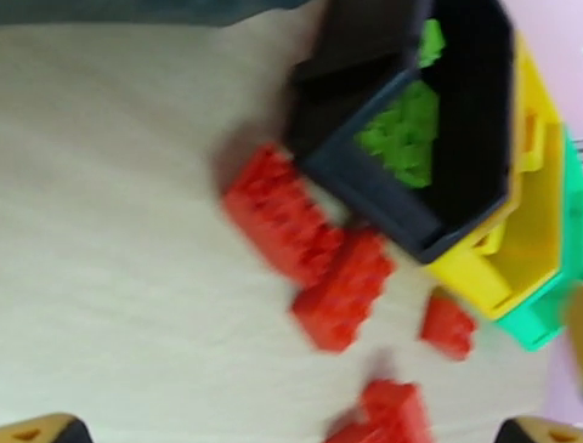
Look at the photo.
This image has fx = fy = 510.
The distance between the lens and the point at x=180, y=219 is 21.0 cm.
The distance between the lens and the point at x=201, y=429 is 21.1 cm.
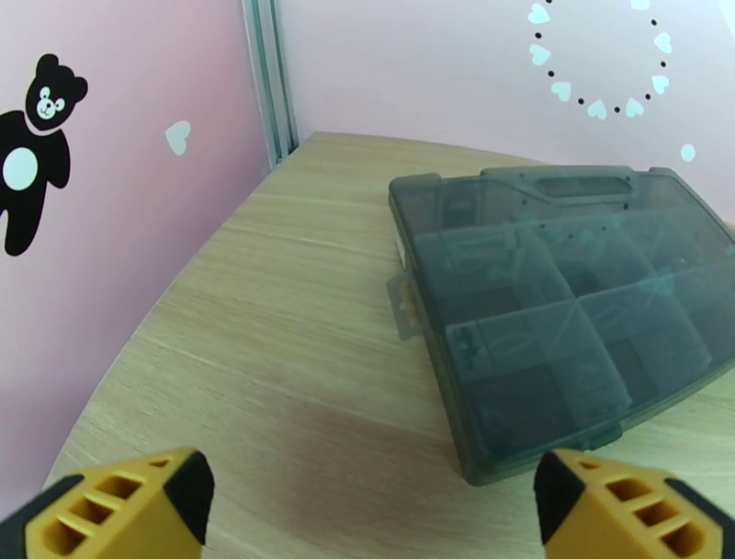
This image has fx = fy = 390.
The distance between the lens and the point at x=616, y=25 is 24.9 cm.
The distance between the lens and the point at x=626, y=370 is 14.8 cm.
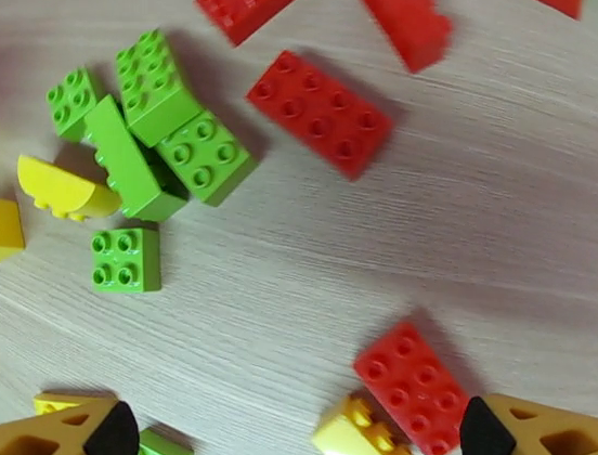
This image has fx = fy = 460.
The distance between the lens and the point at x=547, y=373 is 19.1 cm.
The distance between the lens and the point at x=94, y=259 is 21.7 cm.
